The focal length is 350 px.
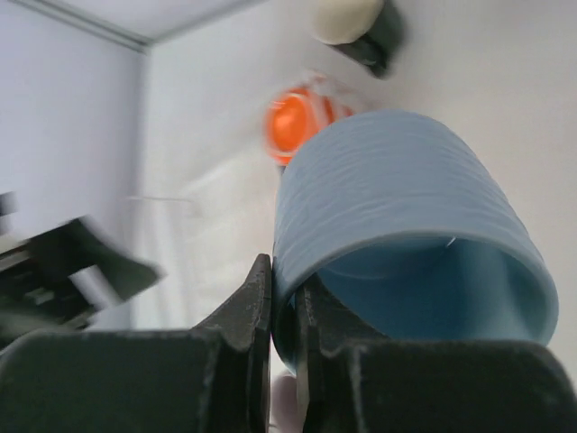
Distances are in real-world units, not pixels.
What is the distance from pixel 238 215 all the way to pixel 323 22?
0.339 m

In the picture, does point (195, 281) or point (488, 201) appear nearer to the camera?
point (488, 201)

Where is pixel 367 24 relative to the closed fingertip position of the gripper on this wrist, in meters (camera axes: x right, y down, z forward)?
(0.079, -0.212, 0.206)

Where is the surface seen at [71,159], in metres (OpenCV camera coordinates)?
(-0.478, -0.124, 0.758)

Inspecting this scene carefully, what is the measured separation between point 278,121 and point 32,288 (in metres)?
0.288

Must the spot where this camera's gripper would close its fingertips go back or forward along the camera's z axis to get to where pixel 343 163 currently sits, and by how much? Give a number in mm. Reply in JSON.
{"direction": "back", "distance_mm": 25}

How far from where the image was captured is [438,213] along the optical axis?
0.095 metres

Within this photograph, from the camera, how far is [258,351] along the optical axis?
0.067 m

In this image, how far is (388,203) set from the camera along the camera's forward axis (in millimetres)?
101

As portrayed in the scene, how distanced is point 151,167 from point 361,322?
0.793m

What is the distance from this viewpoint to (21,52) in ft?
2.215

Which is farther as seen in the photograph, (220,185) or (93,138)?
(93,138)

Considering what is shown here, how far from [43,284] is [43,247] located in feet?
0.112

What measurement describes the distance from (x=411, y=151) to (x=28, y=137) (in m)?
0.818

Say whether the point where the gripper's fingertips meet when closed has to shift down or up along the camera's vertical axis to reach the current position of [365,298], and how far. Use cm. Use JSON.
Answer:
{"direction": "down", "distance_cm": 2.3}

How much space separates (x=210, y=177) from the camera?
66.3 cm

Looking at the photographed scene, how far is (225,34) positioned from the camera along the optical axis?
646 mm

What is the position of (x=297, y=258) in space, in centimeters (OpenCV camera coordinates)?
(0.2, 1.3, 10.8)

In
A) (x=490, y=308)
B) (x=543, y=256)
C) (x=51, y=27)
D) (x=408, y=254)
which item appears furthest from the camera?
(x=51, y=27)

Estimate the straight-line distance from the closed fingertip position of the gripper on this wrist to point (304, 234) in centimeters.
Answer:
3.9

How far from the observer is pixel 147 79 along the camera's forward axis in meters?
0.807

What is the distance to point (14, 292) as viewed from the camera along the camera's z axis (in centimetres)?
30.0

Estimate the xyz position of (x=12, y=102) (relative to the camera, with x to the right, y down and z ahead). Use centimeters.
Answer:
(-53.7, -21.9, 67.0)

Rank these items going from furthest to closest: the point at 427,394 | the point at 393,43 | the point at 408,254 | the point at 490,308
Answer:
the point at 393,43 → the point at 408,254 → the point at 490,308 → the point at 427,394

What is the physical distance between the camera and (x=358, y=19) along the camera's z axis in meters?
0.362

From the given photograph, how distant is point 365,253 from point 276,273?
0.067 meters

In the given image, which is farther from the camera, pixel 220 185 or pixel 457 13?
pixel 220 185
